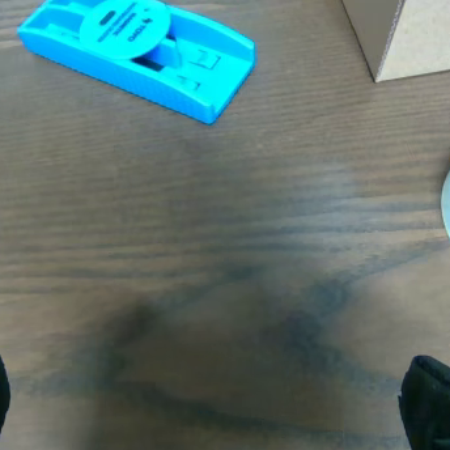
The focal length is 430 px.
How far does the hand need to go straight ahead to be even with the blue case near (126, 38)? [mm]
About 188 mm.
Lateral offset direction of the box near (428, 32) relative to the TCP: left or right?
That's right.
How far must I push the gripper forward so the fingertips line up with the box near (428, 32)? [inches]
Around 6.4 in to go.
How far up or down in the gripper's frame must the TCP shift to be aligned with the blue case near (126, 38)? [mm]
Move the gripper 63 mm up.
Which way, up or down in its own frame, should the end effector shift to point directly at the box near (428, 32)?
Move the gripper up.
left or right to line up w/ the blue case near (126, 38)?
Easy: left.
